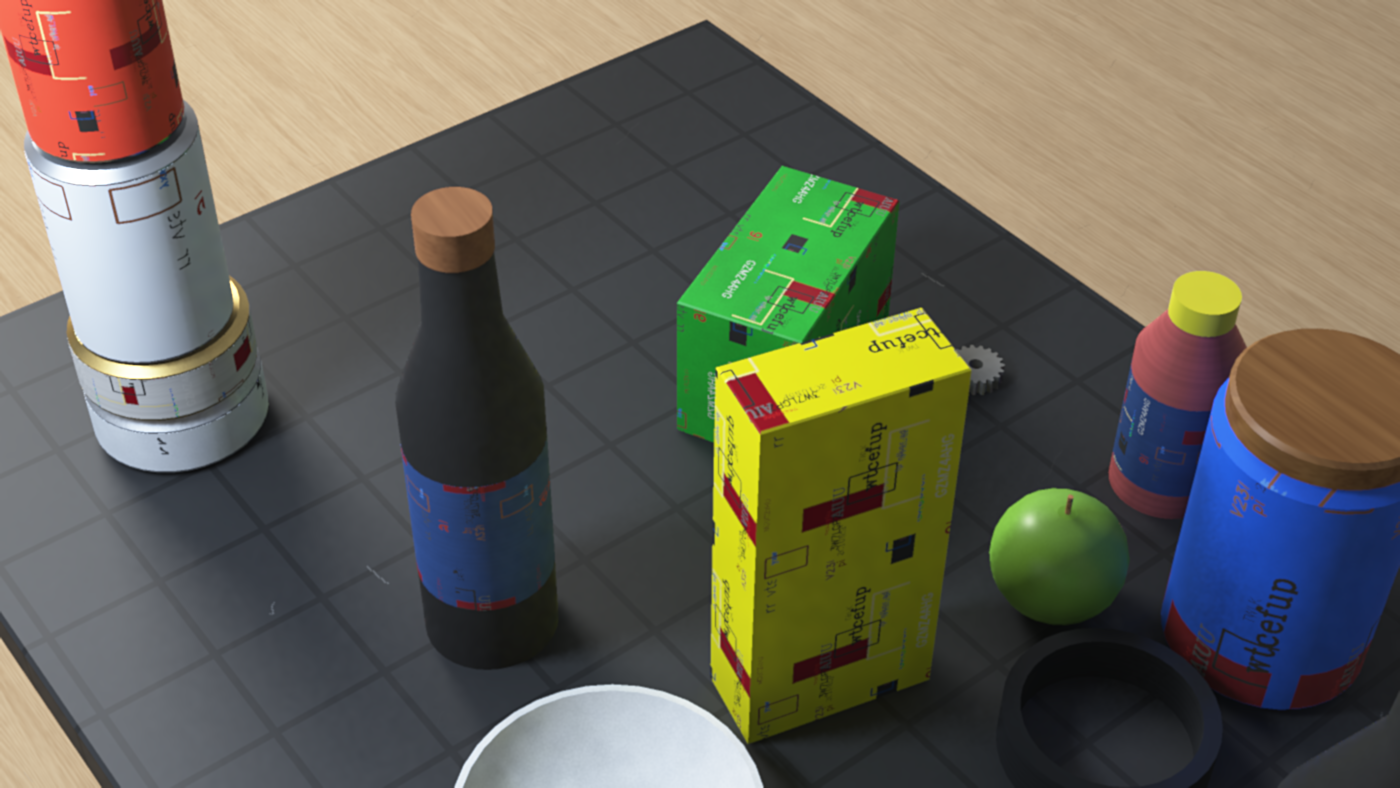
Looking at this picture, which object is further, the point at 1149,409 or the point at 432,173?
the point at 432,173

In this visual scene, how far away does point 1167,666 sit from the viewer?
84.4cm

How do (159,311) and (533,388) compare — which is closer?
(533,388)

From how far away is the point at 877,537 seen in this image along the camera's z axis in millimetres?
783

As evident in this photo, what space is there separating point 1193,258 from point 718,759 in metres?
1.57

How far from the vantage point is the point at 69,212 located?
0.85 m

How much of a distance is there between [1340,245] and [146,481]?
1.66m

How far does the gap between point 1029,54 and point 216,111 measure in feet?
3.38

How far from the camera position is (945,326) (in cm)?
103.9

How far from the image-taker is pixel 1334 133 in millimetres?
2424

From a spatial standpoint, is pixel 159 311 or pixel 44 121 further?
pixel 159 311

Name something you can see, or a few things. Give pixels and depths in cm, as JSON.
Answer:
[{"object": "bottle", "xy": [1175, 394], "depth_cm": 88.7}, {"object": "box", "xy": [832, 519], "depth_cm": 76.4}]

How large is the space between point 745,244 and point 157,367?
0.925ft

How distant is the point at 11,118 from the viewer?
7.964 feet

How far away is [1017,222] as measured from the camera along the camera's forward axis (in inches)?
90.19

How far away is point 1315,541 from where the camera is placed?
777 millimetres

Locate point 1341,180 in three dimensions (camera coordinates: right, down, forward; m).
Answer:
(0.765, -0.255, 2.354)

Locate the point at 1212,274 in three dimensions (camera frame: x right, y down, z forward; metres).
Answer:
(0.230, -0.054, 0.885)
